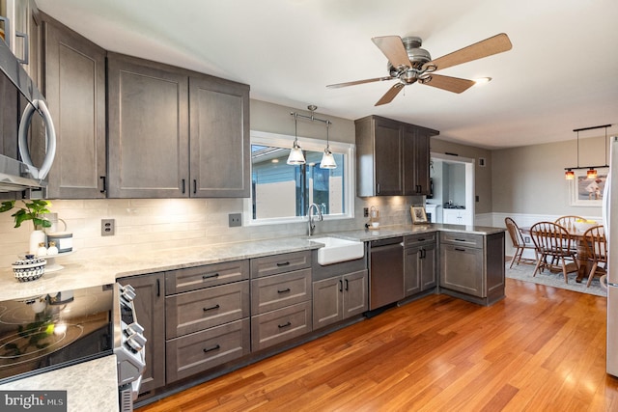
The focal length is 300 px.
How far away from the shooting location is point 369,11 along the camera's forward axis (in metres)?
1.60

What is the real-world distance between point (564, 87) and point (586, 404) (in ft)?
8.45

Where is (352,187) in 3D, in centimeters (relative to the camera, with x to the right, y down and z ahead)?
(56, -24, 380)

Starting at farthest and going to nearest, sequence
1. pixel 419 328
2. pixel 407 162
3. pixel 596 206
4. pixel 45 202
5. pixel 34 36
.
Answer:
pixel 596 206
pixel 407 162
pixel 419 328
pixel 45 202
pixel 34 36

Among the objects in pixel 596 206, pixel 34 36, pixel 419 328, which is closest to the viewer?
pixel 34 36

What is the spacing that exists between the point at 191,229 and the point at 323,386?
164 centimetres

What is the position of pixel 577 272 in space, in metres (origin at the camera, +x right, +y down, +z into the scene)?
(4.01, 0.99, 4.42)

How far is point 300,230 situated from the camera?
131 inches

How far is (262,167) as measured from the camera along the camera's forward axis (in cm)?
315

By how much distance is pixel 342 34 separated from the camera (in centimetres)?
183

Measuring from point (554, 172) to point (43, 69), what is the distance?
721cm

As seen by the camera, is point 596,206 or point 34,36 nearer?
point 34,36

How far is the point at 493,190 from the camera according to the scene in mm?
6426

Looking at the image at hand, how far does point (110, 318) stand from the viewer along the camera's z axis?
1117mm

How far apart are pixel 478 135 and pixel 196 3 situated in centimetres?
473

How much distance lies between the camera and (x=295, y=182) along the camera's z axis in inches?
135

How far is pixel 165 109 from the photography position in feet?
7.14

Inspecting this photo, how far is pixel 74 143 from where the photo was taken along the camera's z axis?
1778 mm

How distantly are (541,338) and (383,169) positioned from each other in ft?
7.56

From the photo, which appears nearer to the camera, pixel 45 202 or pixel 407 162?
pixel 45 202

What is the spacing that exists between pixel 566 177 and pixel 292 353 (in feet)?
17.6

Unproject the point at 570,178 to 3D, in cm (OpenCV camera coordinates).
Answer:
(452, -47, 513)
